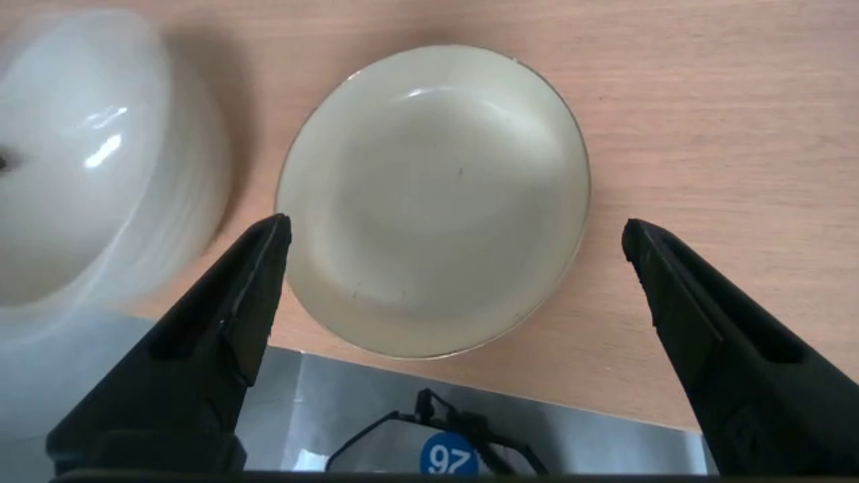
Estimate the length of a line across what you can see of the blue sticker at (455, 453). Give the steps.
Actual span ≈ 9.0 cm
Opposite edges: (422, 453), (475, 453)
Apparent span = 475 - 422 = 53 px
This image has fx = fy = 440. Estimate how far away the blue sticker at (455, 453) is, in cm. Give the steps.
Distance from the camera = focal length × actual span / apparent span = 440 × 9.0 / 53 = 74.7 cm
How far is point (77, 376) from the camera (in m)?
0.645
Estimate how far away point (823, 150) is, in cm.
19.6
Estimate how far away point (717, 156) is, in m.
0.209
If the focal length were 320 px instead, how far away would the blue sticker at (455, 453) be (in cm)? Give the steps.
Distance from the camera = focal length × actual span / apparent span = 320 × 9.0 / 53 = 54.3 cm
